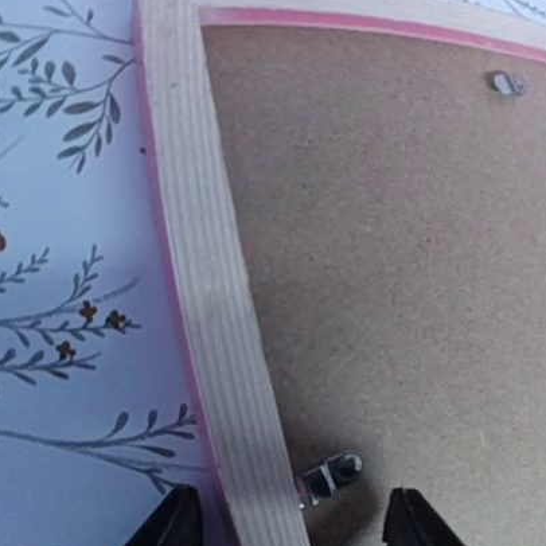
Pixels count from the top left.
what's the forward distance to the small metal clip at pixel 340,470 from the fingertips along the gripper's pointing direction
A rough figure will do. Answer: Looks like 0.01 m.
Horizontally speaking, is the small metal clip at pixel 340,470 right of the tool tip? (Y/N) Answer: Y
